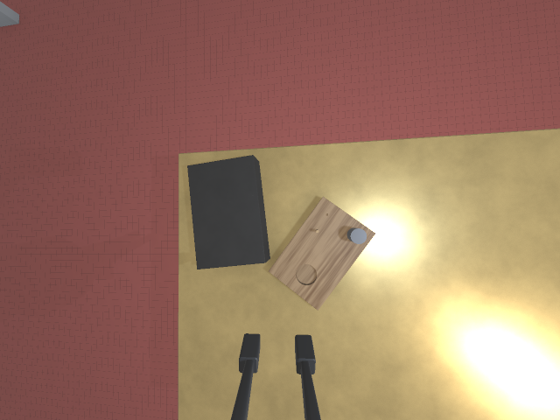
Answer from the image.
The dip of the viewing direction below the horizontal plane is 81°.
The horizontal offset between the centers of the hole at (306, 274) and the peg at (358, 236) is 10 centimeters.
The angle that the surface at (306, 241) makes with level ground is 0°.
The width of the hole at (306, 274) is 4 centimeters.
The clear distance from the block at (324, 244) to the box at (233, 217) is 1 centimeter.
